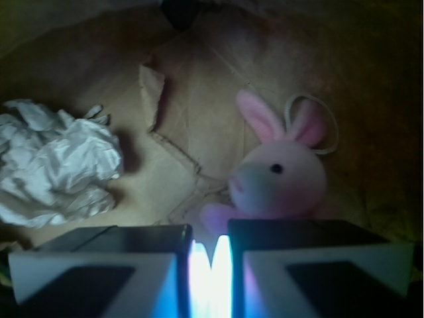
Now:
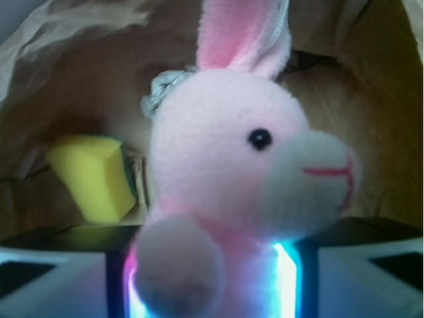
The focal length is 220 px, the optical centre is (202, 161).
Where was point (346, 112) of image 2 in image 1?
[268, 66]
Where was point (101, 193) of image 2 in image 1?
out of view
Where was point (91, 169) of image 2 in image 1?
out of view
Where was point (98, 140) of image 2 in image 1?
out of view
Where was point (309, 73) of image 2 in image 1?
[194, 32]
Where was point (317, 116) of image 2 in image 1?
[228, 89]
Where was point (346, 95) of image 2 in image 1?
[256, 43]
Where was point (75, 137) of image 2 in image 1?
out of view
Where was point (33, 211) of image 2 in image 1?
out of view
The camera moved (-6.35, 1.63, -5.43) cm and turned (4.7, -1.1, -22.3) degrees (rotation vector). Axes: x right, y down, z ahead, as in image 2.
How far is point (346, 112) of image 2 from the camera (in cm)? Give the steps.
Same point in image 1: (268, 66)
Lens distortion: too large to triangulate
Depth by eye: about 16.4 cm
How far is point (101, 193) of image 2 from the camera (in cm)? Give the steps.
Same point in image 1: out of view, so can't triangulate
Depth by eye: about 13.2 cm
